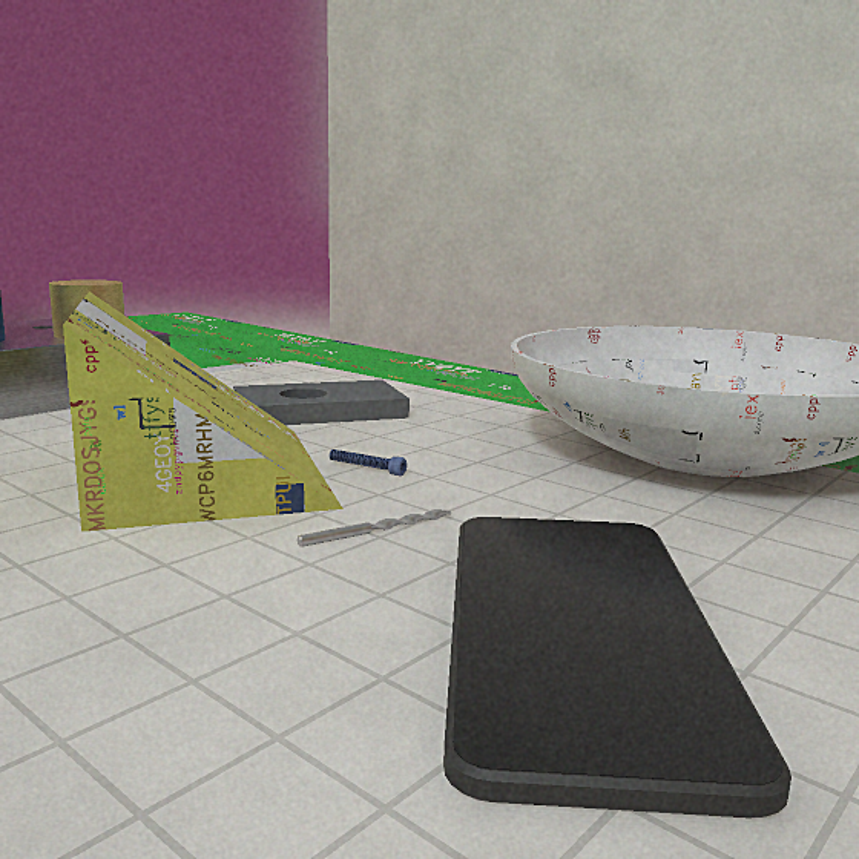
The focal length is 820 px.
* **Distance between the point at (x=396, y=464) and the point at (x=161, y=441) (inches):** 4.6
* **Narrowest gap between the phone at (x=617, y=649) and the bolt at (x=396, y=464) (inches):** 3.1
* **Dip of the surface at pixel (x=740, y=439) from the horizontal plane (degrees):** 48
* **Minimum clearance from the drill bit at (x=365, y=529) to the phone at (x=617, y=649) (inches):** 0.8
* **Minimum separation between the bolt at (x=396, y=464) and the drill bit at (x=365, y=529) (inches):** 2.2
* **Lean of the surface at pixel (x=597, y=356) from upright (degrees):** 35
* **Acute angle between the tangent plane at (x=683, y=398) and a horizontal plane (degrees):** 82
